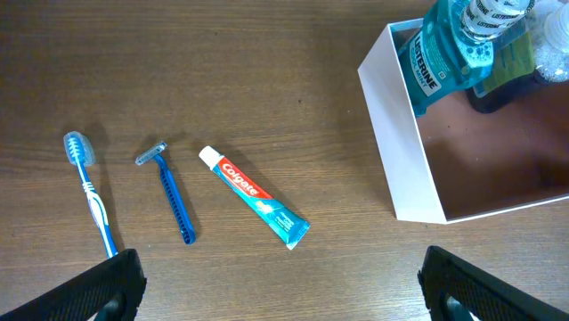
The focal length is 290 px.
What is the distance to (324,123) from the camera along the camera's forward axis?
34.8cm

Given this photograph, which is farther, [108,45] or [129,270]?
[108,45]

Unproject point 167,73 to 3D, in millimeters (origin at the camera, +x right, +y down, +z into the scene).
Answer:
(-141, -105, 347)

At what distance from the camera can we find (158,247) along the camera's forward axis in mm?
314

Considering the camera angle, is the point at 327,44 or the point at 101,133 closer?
the point at 101,133

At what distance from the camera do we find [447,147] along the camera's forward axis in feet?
1.147

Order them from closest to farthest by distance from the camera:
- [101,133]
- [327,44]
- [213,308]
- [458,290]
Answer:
[458,290], [213,308], [101,133], [327,44]

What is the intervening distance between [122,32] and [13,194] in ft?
0.727

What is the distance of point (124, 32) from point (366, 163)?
1.100 ft

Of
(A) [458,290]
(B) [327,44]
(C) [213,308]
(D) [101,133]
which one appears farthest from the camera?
(B) [327,44]

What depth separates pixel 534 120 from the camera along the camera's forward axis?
1.093 ft

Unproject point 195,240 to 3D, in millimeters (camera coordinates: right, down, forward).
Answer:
(-98, 87, 316)

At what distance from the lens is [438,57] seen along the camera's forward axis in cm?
24.2

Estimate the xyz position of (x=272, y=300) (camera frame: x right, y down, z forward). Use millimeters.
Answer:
(-13, 151, 312)

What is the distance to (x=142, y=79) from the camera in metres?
0.344

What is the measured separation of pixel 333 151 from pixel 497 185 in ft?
0.665

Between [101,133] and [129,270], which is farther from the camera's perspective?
[101,133]

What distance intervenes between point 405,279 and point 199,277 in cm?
22.9

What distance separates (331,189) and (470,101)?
0.687 ft

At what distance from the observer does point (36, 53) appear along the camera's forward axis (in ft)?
1.124

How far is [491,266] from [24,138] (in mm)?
555

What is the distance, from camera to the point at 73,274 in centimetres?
30.5

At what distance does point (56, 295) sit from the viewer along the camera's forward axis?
0.064 m
